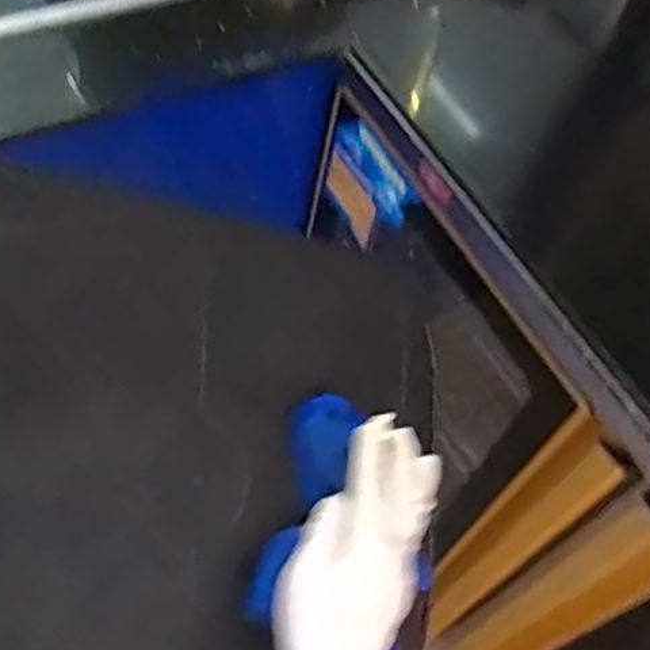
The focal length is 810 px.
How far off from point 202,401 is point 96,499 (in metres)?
0.08

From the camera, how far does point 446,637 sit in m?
1.21

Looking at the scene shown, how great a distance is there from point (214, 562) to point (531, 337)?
0.49 meters

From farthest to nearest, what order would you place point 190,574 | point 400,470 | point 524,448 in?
1. point 524,448
2. point 400,470
3. point 190,574

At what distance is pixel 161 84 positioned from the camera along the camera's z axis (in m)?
0.80

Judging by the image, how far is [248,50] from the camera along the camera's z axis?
2.723 feet

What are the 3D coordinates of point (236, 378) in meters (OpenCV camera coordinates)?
(-0.050, 0.030, 0.445)

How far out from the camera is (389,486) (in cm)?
47.6

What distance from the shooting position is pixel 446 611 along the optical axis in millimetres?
1190

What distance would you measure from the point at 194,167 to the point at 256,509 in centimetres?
47.1

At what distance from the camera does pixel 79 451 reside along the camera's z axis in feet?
1.27

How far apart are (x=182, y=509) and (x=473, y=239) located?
0.52 m

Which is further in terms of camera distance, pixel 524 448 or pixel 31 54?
pixel 524 448

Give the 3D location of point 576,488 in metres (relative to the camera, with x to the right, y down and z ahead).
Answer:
(0.251, 0.166, 0.832)

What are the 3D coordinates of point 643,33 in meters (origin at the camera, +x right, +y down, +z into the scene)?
(0.404, -0.371, 1.086)

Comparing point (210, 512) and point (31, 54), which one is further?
point (31, 54)

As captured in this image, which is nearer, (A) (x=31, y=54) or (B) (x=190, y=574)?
(B) (x=190, y=574)

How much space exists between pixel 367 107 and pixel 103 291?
565mm

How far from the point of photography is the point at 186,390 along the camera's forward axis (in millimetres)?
423

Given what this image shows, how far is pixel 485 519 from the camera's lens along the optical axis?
101.8cm

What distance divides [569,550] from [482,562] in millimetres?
186

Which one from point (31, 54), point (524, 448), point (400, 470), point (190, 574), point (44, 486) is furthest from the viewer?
point (524, 448)

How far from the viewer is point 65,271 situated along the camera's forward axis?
0.38 meters
